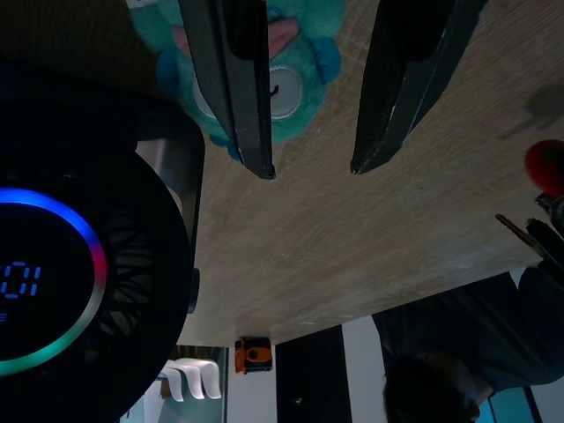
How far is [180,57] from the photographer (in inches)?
6.50

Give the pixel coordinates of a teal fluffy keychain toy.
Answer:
(272, 76)

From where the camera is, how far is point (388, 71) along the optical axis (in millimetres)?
76

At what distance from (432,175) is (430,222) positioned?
0.290 feet

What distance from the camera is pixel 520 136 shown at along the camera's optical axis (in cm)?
23.9

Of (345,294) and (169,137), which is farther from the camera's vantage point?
(345,294)

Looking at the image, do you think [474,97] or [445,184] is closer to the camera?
[474,97]

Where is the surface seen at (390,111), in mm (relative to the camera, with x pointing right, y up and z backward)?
(24, 24, -77)

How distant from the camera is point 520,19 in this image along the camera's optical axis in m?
0.166

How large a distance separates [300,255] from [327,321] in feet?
1.375

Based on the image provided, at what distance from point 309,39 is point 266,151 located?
9.4 cm

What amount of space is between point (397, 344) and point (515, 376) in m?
0.297

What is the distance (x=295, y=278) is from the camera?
49.3 centimetres

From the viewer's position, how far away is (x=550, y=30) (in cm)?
17.2

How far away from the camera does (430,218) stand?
0.345 m

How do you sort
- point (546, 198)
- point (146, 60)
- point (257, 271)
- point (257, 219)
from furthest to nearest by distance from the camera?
point (257, 271)
point (257, 219)
point (546, 198)
point (146, 60)

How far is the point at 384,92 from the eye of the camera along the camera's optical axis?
7.9 centimetres

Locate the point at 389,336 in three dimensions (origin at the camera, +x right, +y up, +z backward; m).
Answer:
(0.329, -0.359, -1.054)
